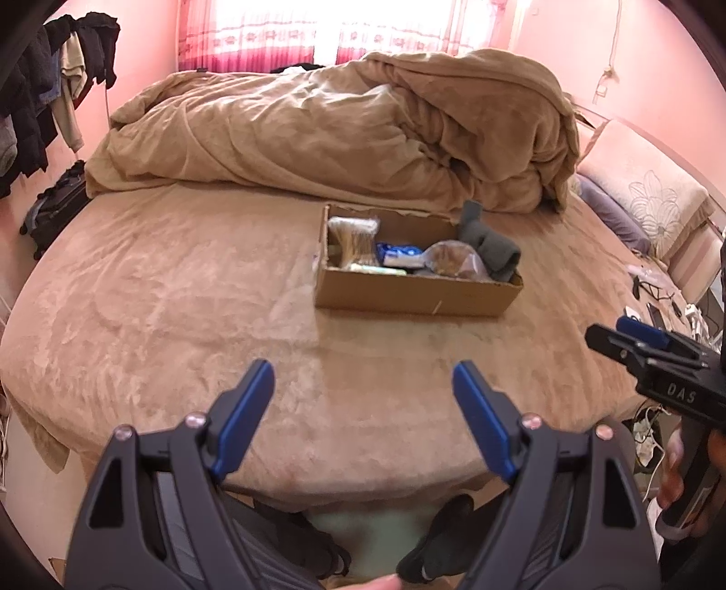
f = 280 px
Input: Estimate depth: point <475, 150>.
1: 71.6 cm
2: 30.5 cm
3: 46.8 cm
4: 19.9 cm
Output: 3
Input: Point <218, 440> and point <166, 328>: which one is nearer to the camera?
1: point <218, 440>
2: point <166, 328>
Output: 1
Input: Could you estimate how much farther point <434, 82> is from the camera than point <319, 357>?
1: 8.8 cm
2: 5.3 cm
3: 14.9 cm
Output: 1
Input: I want to know how far point <173, 358> is from the camera.
1: 47.9 cm
2: 12.6 cm
3: 6.5 cm
4: 24.6 cm
Output: 4
Input: how far away is point <475, 150> from point <434, 82>
1: 16.2 cm
2: 9.9 cm
Output: 1
Input: What distance separates point <387, 464> from the camera?
1: 23.0 cm
2: 168.0 cm
3: 86.6 cm
4: 44.6 cm
Output: 1
Input: Now find how far point <173, 358> is from point <387, 464>.
1: 70.8 cm
2: 24.6 cm
3: 41.7 cm
Output: 2
